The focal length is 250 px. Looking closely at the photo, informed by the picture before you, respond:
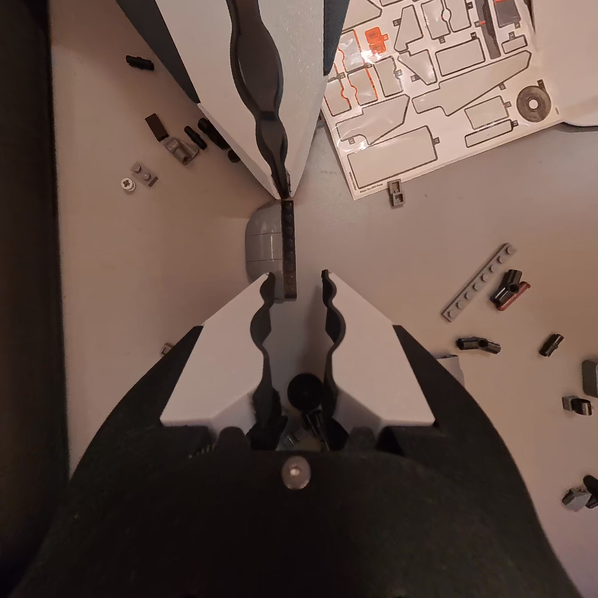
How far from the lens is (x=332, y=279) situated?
0.405 ft

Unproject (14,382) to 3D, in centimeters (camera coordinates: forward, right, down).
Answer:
(14.5, -16.4, 4.8)

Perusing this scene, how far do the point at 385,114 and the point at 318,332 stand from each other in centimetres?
15.2

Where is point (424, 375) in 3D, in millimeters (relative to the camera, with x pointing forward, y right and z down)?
(75, 37, 23)

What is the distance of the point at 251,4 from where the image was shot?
0.17 metres

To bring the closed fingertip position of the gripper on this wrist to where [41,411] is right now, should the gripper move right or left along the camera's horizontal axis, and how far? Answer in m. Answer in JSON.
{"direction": "left", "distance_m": 0.156}

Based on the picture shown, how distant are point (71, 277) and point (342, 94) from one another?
21.7 centimetres

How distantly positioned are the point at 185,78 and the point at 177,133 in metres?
0.07

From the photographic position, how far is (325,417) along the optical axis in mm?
162

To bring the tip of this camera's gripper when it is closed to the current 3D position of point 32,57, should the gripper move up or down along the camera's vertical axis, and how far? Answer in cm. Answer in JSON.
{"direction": "up", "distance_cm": 13.8}

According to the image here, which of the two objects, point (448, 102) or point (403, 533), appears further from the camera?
point (448, 102)

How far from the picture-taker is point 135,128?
6.62 inches

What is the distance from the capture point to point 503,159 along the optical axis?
0.554 feet

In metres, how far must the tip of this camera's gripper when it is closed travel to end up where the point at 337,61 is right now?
0.14

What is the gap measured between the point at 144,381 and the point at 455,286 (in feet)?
0.59

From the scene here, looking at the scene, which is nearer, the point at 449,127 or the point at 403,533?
the point at 403,533

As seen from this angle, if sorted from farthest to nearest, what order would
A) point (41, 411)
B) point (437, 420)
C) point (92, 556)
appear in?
point (41, 411)
point (437, 420)
point (92, 556)

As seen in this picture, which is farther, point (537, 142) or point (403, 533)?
point (537, 142)

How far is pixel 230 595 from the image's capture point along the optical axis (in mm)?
36

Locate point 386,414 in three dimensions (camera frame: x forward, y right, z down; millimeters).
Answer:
(64, 22, 30)

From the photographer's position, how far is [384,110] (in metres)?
0.17

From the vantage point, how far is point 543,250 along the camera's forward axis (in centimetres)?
16.7

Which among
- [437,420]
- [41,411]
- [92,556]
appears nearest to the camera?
[92,556]

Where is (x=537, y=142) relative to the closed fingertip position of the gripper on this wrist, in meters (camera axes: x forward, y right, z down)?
(0.017, 0.160, -0.091)

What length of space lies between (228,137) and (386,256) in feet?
0.38

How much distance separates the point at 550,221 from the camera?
168 millimetres

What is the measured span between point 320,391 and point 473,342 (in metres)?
0.10
